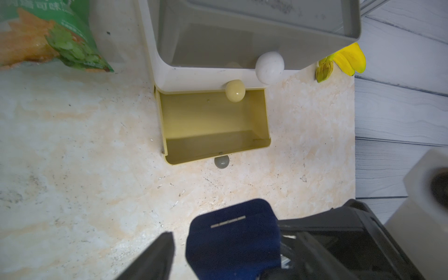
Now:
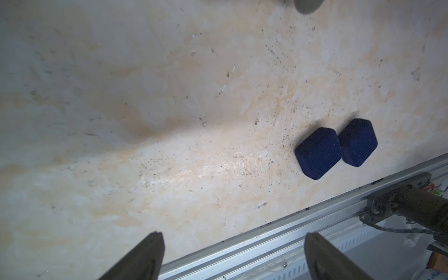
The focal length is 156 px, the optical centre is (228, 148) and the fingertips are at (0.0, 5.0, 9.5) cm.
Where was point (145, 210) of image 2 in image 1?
out of view
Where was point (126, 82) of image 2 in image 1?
[115, 207]
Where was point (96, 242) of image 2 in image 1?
out of view
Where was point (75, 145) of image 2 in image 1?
[72, 249]
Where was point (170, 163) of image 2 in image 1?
[135, 254]
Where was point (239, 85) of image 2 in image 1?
[186, 200]
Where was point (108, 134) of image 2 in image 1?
[96, 239]
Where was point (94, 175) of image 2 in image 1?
[79, 269]
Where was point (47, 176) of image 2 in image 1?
[45, 273]
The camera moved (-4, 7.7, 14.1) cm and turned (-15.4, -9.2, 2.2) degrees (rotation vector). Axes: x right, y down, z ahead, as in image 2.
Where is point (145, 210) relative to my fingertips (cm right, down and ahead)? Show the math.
Same point in image 1: out of view, so can't triangulate
Depth ≈ 17.7 cm
Right of the camera ≈ -9.5 cm
Down from the camera ≈ 6.6 cm
Offset = (right, down, depth) - fingertips = (-9.5, 6.6, 17.7) - (0.0, 5.0, 9.5) = (-9.5, 1.6, 8.2) cm
Between the fingers? no
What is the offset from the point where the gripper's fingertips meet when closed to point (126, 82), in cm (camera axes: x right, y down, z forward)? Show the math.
Same point in image 1: (115, 207)
Lens distortion: small, but non-square pixels can throw off triangulation
Depth ≈ 14.1 cm
Right of the camera ≈ -9.3 cm
Down from the camera ≈ -5.6 cm
Offset = (right, down, depth) - fingertips = (-9.3, -5.6, 14.1) - (0.0, 5.0, 9.5) = (-9.3, -10.6, 4.6) cm
Between the fingers? no
